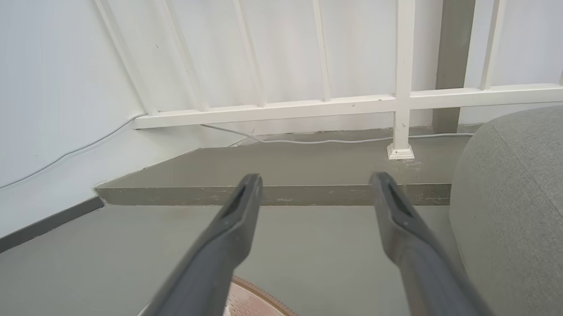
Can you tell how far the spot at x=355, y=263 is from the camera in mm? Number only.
608
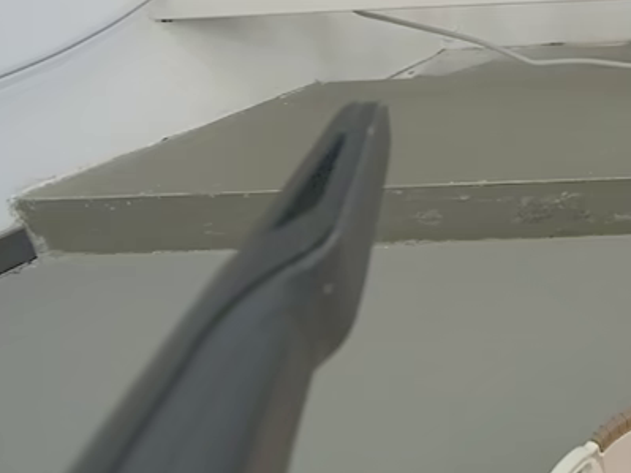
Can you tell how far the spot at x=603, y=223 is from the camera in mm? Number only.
801
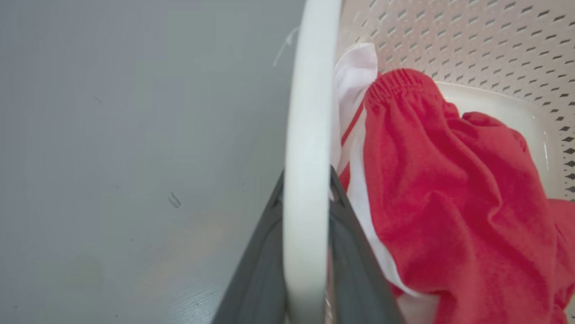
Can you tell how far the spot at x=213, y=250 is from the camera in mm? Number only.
258
